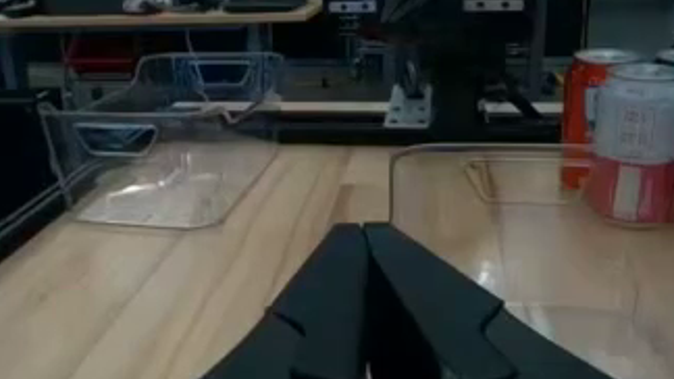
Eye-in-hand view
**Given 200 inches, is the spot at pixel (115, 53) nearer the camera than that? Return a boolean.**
true

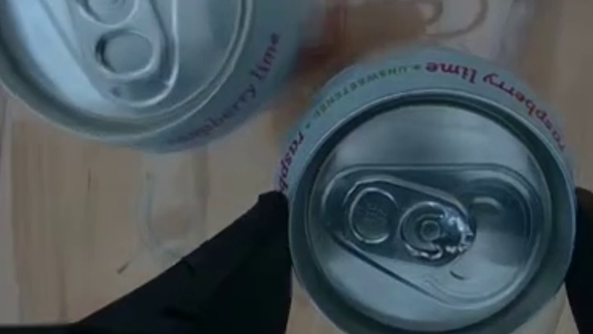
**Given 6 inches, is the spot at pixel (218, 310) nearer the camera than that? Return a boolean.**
true

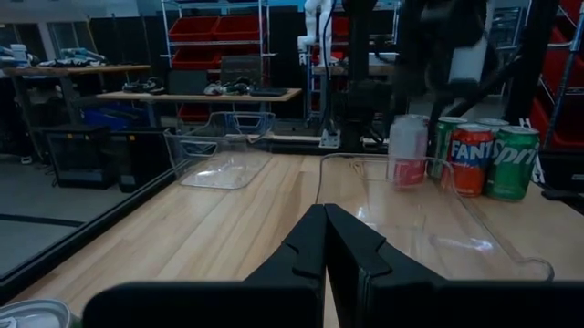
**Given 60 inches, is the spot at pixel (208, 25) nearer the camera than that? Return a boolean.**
false

